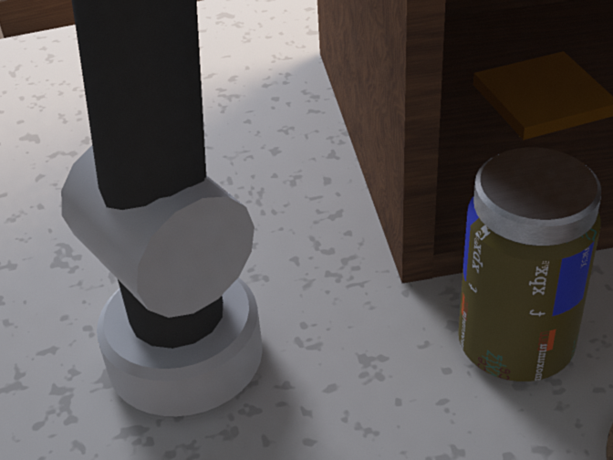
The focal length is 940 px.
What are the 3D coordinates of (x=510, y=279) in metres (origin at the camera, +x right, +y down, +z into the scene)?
(0.091, 0.022, 0.418)

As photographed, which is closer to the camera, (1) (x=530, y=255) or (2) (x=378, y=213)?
(1) (x=530, y=255)

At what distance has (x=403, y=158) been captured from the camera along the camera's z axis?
46.8cm

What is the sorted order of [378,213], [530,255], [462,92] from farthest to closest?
[462,92] > [378,213] > [530,255]

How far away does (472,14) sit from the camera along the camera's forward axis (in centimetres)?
71.1

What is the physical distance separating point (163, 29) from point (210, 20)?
0.421 metres

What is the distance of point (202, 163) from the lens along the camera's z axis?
1.324 feet

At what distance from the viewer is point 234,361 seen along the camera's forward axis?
0.454 m

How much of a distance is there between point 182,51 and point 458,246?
220 millimetres

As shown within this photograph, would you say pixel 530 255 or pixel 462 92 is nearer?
pixel 530 255

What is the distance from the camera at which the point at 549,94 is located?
1.999 feet

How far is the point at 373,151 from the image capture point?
0.549 m

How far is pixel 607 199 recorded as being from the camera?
1.779 feet

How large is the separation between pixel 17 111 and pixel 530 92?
14.08 inches

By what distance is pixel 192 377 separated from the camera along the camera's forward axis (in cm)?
44.3

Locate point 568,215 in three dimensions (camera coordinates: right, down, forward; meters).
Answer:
(0.112, -0.006, 0.397)

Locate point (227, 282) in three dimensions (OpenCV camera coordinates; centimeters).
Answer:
(-3.6, 2.4, 43.1)

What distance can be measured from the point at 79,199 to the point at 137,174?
4.6 cm

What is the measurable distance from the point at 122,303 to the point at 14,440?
8.3 centimetres

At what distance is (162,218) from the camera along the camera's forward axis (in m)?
0.388

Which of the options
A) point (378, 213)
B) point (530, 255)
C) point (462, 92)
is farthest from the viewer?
point (462, 92)

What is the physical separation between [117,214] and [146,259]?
0.026 meters
